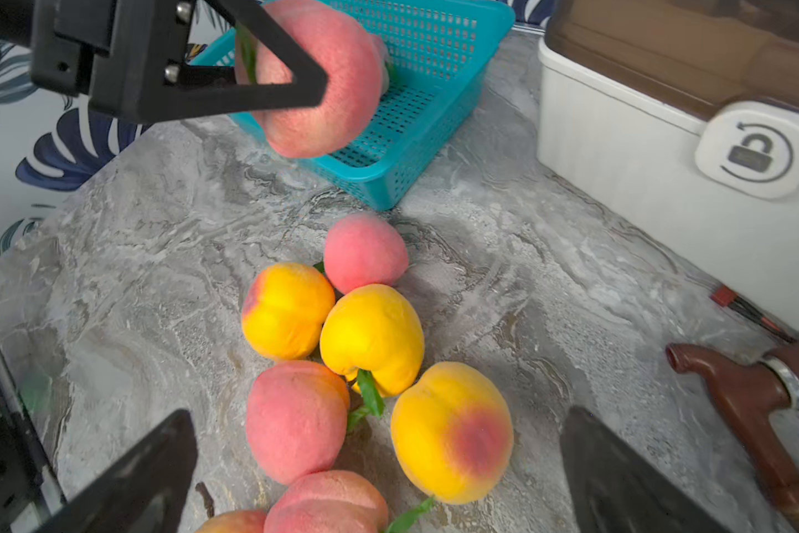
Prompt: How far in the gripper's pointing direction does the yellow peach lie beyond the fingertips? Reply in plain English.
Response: The yellow peach is 84mm ahead.

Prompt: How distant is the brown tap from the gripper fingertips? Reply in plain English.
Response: Around 291mm to the brown tap.

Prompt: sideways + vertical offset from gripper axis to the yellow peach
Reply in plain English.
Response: Translate 41mm right and 121mm down.

